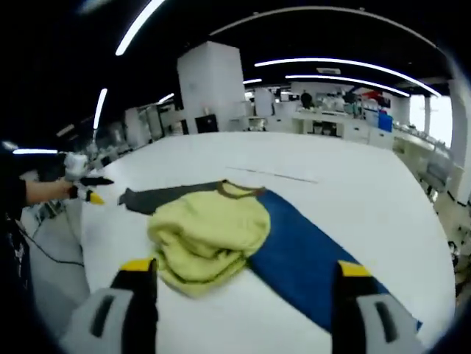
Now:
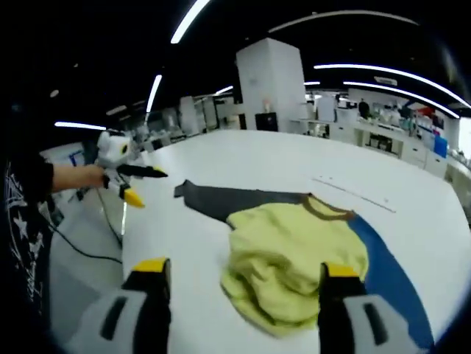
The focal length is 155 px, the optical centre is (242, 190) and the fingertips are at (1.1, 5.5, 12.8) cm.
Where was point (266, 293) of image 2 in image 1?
[173, 259]
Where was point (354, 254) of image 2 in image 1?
[256, 221]
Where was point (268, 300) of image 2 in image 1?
[176, 264]
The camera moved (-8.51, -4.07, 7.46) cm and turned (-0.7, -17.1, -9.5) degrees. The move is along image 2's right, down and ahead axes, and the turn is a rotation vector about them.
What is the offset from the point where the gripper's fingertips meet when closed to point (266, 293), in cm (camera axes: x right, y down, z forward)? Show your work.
In image 1: (173, 259)
Lens distortion: too large to triangulate
Depth ≈ 16.1 cm
Right of the camera ≈ 2.9 cm
Down from the camera ≈ 12.9 cm
From the fingertips = (right, down, depth) − fingertips = (2.9, 12.9, 16.1) − (1.1, 5.5, 12.8) = (1.8, 7.4, 3.3) cm
Would the fingertips close on that exact spot? no
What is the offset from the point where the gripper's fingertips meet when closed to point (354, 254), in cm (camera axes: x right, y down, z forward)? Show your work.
In image 1: (256, 221)
Lens distortion: too large to triangulate
Depth ≈ 19.1 cm
Right of the camera ≈ 18.4 cm
Down from the camera ≈ 10.5 cm
From the fingertips = (right, down, depth) − fingertips = (18.4, 10.5, 19.1) − (1.1, 5.5, 12.8) = (17.3, 5.0, 6.3) cm
Would the fingertips close on that exact spot? no
